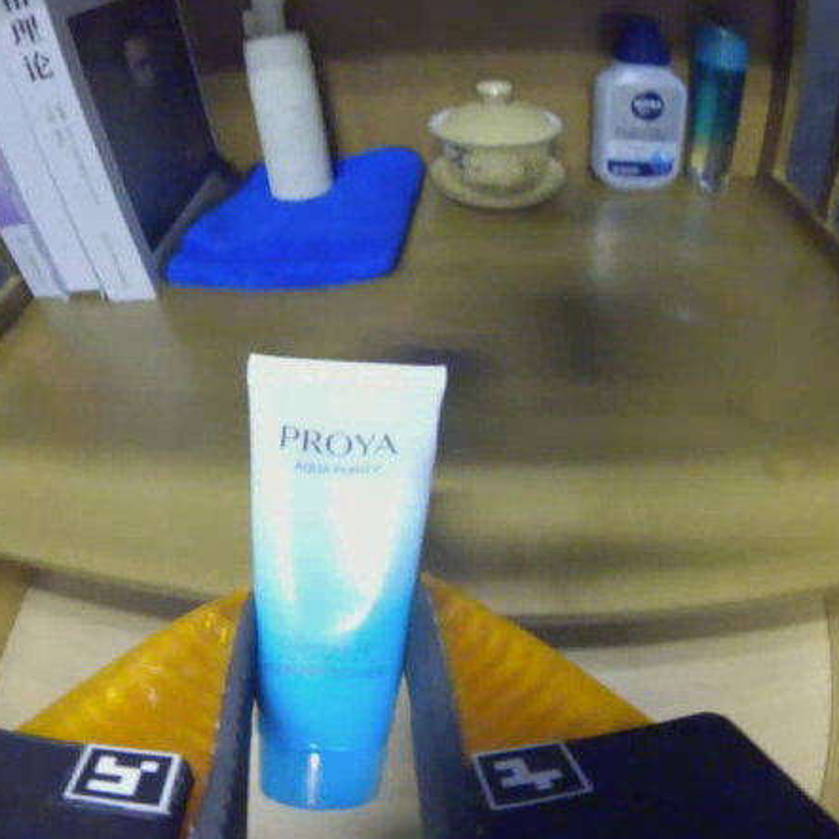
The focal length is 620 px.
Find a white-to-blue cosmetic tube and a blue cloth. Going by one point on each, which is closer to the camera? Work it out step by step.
White-to-blue cosmetic tube: at (335, 551), depth ≈ 12.4 cm
Blue cloth: at (306, 224), depth ≈ 39.1 cm
Comparison: 12.4 < 39.1
Closer to the camera: white-to-blue cosmetic tube
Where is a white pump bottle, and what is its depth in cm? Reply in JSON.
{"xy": [283, 92], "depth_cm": 36.4}
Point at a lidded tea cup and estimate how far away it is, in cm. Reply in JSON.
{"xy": [496, 143], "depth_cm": 34.8}
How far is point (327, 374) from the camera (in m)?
0.123
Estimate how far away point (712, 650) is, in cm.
25.7
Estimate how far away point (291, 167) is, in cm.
39.9
